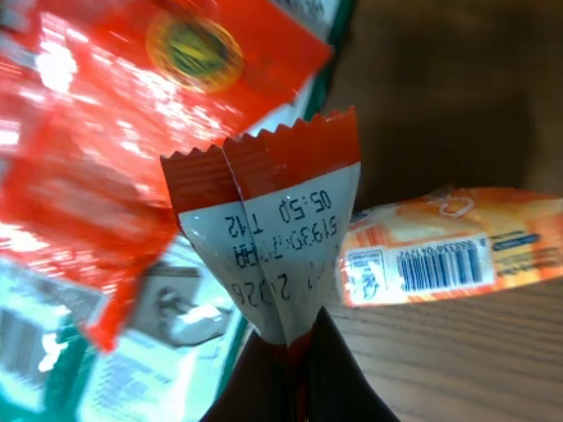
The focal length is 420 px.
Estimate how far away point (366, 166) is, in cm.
18.1
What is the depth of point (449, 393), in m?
0.19
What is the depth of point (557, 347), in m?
0.18
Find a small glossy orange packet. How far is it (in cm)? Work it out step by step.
Location: (472, 242)
Endpoints: (446, 194), (464, 296)
Apparent size = √((464 − 446)² + (296 − 194)²) = 104 px
Physical size ≈ 3.4 cm
Depth = focal length × physical size ÷ apparent size = 420 × 3.4 ÷ 104 = 13.7 cm
